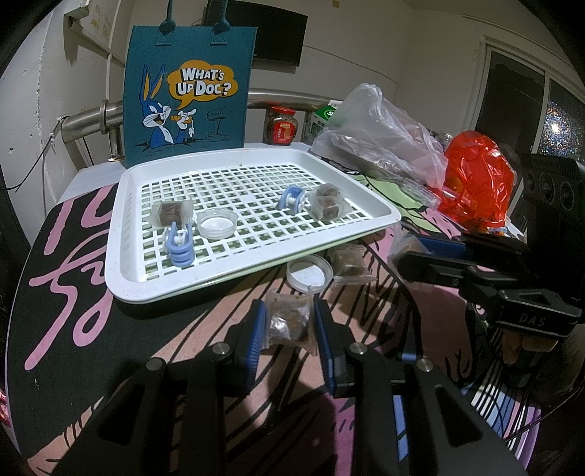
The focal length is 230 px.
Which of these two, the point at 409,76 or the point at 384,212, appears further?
the point at 409,76

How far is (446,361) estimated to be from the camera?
14.2 centimetres

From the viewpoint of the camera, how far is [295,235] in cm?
22.6

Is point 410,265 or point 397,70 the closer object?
point 410,265

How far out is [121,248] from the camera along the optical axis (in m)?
0.144

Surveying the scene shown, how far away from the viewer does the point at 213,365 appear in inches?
2.68

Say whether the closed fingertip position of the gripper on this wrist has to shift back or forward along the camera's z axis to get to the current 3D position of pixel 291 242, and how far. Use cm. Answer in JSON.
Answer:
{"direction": "forward", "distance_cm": 4.4}

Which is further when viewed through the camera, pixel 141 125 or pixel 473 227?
pixel 473 227

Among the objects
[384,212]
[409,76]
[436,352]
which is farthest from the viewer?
[409,76]

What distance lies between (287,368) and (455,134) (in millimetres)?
2473

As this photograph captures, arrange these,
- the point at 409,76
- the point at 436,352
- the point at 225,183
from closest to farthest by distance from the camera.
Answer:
the point at 436,352 → the point at 225,183 → the point at 409,76

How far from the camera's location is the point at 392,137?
410mm

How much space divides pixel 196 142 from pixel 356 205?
0.335 metres

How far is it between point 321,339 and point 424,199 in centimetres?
40.7

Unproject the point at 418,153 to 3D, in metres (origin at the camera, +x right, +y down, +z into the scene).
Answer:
(0.281, -0.205, 0.403)

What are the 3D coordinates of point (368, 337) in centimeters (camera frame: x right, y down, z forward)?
(6.2, 7.1, 16.0)

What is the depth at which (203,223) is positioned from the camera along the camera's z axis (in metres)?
0.215

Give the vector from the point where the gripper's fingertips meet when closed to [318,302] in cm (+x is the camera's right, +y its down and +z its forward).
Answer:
(1.5, -0.5, -1.4)

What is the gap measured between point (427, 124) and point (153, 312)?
2626 mm

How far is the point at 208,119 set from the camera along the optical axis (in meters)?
0.380

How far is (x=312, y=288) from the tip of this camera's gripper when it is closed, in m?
0.054

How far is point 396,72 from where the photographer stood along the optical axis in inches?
68.81

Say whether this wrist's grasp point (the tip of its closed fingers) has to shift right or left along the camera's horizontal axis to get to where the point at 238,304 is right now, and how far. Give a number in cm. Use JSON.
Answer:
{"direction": "left", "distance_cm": 4.0}

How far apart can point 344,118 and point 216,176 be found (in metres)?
0.331

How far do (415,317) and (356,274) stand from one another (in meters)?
0.072

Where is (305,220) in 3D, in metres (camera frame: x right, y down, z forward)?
(0.017, -0.030, 0.251)

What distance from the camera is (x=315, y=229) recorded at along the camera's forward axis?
0.791 feet
